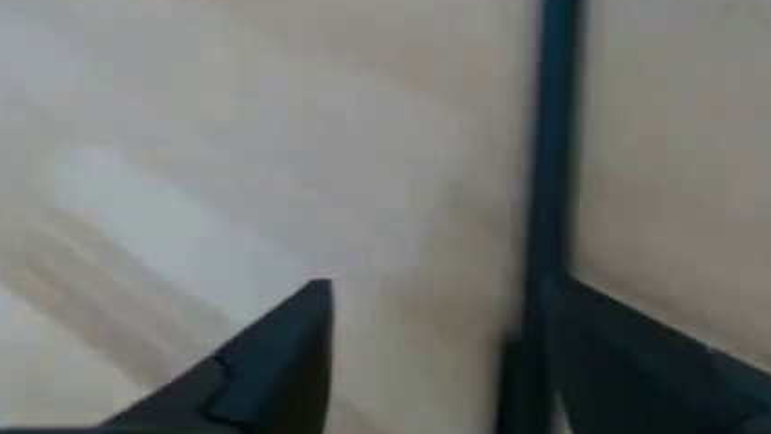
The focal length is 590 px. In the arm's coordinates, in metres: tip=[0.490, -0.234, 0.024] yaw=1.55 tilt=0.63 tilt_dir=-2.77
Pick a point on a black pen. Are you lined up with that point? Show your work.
Black pen: pixel (555, 132)
Spot straight below the gripper: (451, 299)
Gap right in the image ~ 0.024 m
Gap up in the image ~ 0.035 m
Image right, in the arm's axes = (cos(yaw), sin(yaw)) = (cos(1.55), sin(1.55)) = (0.021, 1.000)
Image up, in the arm's axes = (-sin(yaw), cos(yaw)) = (-1.000, 0.021)
Move = gap right * image right + gap up * image up = 0.024 * (0.021, 1.000) + 0.035 * (-1.000, 0.021) = (-0.034, 0.025) m
New position = tip + move = (0.490, -0.234) + (-0.034, 0.025) = (0.456, -0.209) m
Length of the move = sqrt((-0.034)**2 + 0.025**2) = 0.042 m
Lined up (within 0.02 m)? 0.042 >= 0.02, so no
